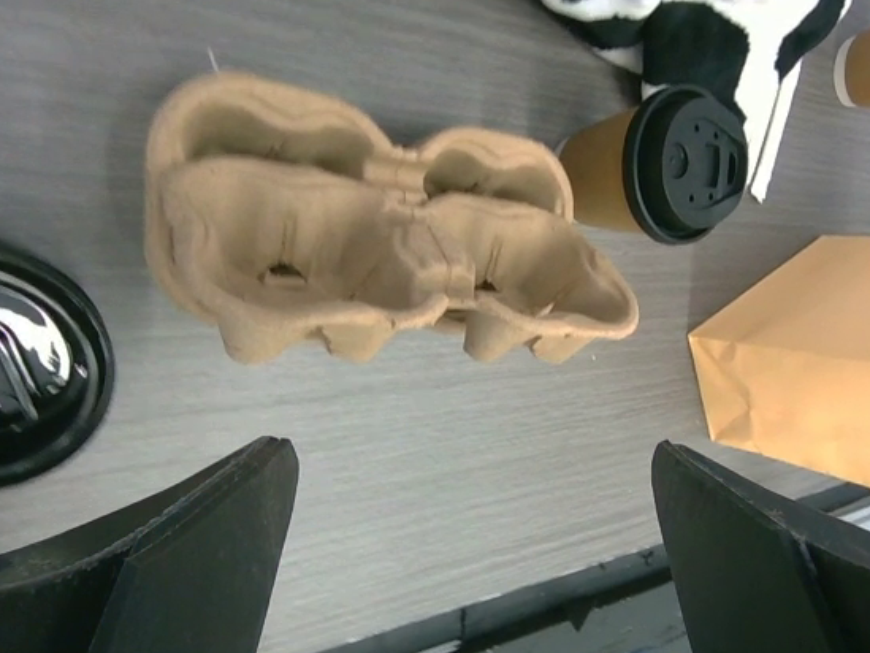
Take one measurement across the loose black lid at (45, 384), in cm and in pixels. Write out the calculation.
Physical size: about 7.8 cm
Endpoints: (45, 262), (45, 471)
Size in pixels = 471 - 262 = 209 px
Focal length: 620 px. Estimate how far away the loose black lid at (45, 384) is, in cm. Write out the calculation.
Distance from the camera = focal length * physical size / size in pixels = 620 * 7.8 / 209 = 23.1 cm
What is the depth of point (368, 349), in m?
0.255
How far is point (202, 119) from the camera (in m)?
0.248
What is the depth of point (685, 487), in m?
0.125
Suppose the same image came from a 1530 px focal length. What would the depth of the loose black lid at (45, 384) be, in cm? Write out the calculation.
Distance from the camera = focal length * physical size / size in pixels = 1530 * 7.8 / 209 = 57.1 cm
